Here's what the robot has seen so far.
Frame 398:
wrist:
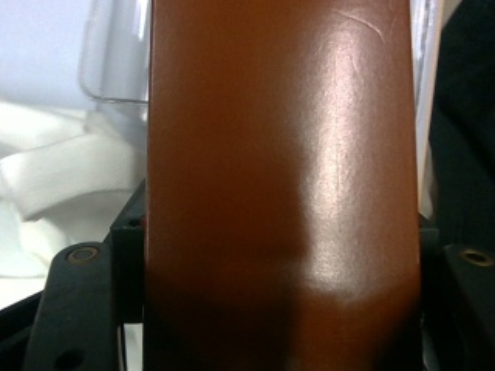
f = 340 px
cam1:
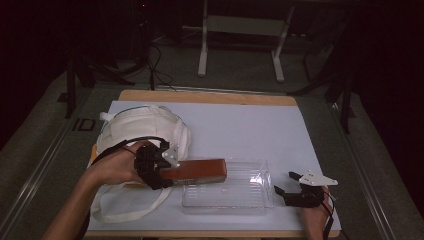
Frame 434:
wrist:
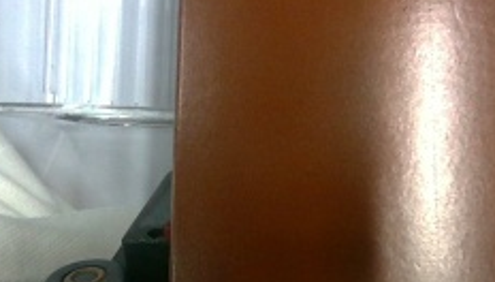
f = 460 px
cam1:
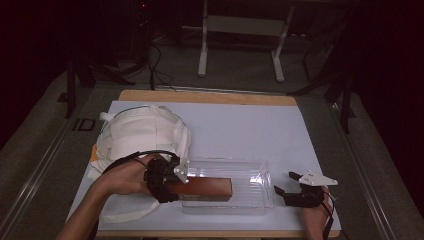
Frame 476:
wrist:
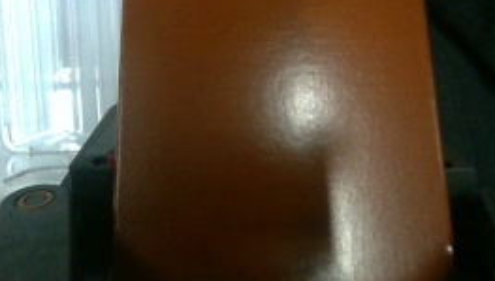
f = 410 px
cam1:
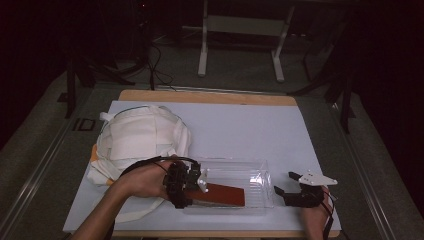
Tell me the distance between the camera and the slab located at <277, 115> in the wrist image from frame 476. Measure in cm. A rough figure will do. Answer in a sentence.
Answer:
Relative to the camera, the slab located at <277, 115> in the wrist image from frame 476 sits at a depth of 7 centimetres.
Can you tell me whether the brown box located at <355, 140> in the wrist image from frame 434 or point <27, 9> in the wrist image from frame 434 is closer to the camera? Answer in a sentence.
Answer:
Of the brown box located at <355, 140> in the wrist image from frame 434 and point <27, 9> in the wrist image from frame 434, nearest the camera position is the brown box located at <355, 140> in the wrist image from frame 434.
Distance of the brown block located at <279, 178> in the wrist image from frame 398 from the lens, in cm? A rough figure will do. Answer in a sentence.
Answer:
Measured from the camera, the brown block located at <279, 178> in the wrist image from frame 398 is 7 centimetres away.
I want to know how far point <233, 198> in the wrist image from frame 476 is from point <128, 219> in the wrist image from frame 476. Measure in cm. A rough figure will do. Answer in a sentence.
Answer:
The actual distance between point <233, 198> in the wrist image from frame 476 and point <128, 219> in the wrist image from frame 476 is close to 2 centimetres.
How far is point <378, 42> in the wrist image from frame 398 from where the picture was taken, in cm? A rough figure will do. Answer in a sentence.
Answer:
Point <378, 42> in the wrist image from frame 398 has a depth from the camera of 7 centimetres.
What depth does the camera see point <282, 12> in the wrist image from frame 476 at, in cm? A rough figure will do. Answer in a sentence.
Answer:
From the lens, point <282, 12> in the wrist image from frame 476 is about 7 centimetres away.
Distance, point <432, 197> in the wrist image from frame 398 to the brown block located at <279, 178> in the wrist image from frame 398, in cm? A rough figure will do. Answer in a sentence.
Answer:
Taking depth into account, point <432, 197> in the wrist image from frame 398 and the brown block located at <279, 178> in the wrist image from frame 398 are 27 centimetres apart.
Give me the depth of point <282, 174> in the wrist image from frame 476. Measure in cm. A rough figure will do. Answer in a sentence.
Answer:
From the lens, point <282, 174> in the wrist image from frame 476 is about 7 centimetres away.
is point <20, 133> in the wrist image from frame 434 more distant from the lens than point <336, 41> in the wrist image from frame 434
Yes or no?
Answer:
yes
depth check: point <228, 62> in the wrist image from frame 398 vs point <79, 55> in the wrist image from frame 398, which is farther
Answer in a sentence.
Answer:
In terms of distance to the camera, between point <228, 62> in the wrist image from frame 398 and point <79, 55> in the wrist image from frame 398 the larger belongs to point <79, 55> in the wrist image from frame 398.
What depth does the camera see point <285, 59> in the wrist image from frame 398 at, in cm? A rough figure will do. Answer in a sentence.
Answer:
Looking through the camera, point <285, 59> in the wrist image from frame 398 is about 7 centimetres away.
